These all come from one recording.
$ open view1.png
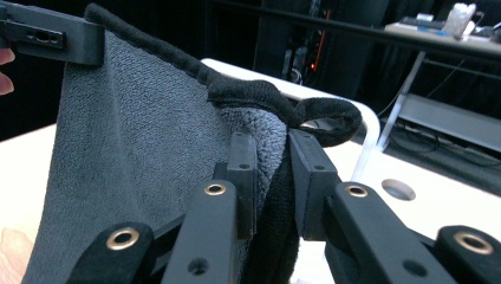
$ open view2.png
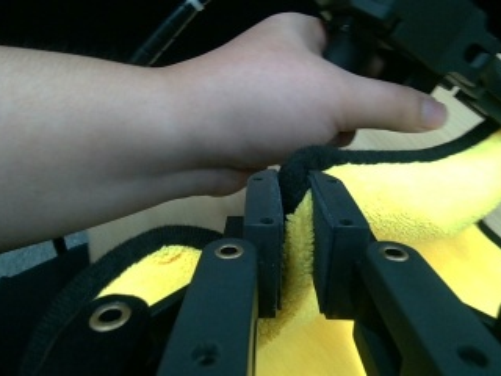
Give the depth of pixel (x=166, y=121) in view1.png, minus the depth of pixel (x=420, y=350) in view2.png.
4.0 in.
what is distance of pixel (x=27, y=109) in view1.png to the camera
Around 39.7 in.
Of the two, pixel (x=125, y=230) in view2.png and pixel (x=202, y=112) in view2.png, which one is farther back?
Pixel (x=125, y=230) in view2.png.
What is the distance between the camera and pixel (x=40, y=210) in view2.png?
Around 5.2 in.
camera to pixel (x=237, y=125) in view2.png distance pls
Around 5.3 in.
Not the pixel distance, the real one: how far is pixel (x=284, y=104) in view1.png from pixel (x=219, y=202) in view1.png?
Around 2.3 in.
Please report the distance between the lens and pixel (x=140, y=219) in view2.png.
Around 9.5 in.
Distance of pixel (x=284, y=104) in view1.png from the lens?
Around 4.2 in.
